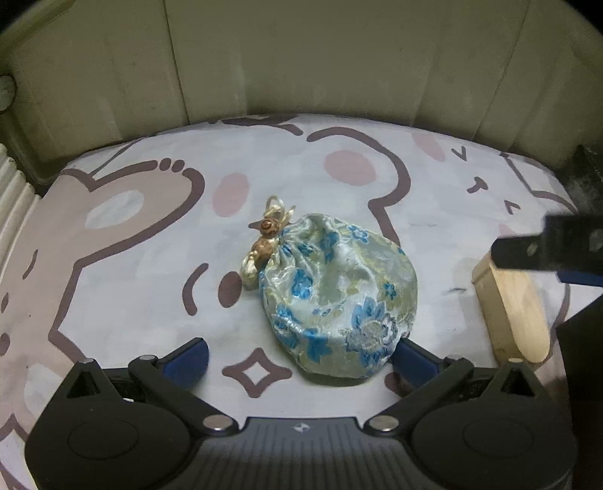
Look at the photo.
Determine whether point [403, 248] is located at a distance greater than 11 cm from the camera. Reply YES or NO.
YES

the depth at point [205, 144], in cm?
The depth is 21.4 cm.

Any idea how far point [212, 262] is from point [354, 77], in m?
Estimated: 0.198 m.

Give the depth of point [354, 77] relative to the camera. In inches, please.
That's 8.2 in.

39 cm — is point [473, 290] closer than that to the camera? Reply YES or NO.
YES

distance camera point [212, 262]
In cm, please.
16.1 cm.

